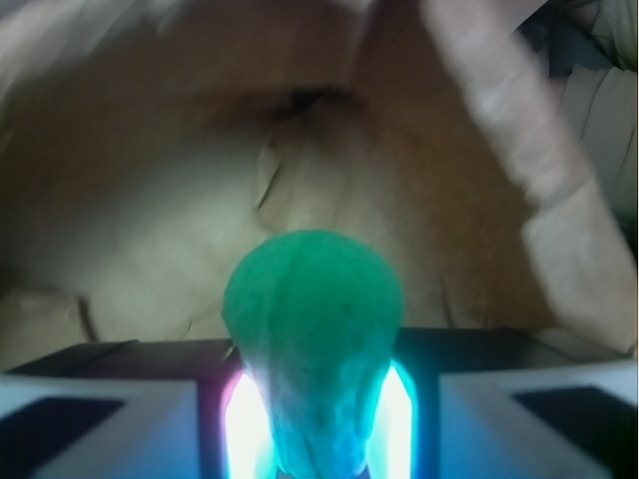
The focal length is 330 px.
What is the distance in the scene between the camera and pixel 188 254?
0.470 ft

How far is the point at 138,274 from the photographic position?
0.458ft

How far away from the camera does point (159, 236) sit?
139 millimetres

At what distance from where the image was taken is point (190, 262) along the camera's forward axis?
0.14 m

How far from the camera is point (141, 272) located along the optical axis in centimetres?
14.0

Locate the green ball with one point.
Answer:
(314, 329)

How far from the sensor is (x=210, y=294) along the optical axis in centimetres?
14.5

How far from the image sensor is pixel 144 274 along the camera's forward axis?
0.14 m

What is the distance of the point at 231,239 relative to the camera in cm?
14.6
